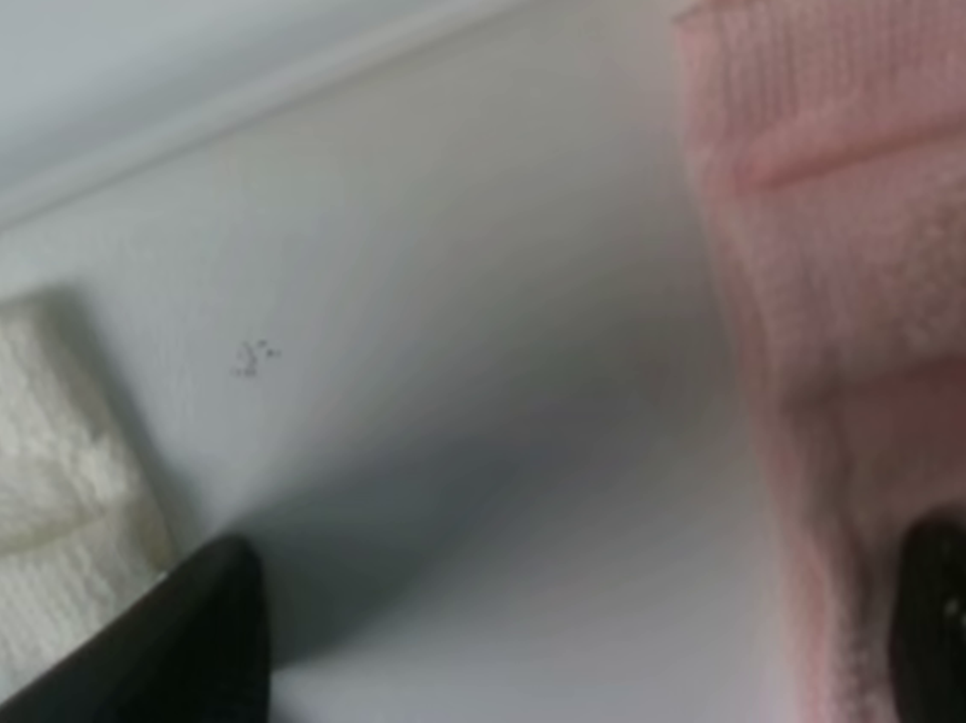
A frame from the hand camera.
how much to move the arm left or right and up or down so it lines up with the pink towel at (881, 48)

right 0.030 m, up 0.060 m

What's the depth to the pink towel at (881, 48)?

0.102 m

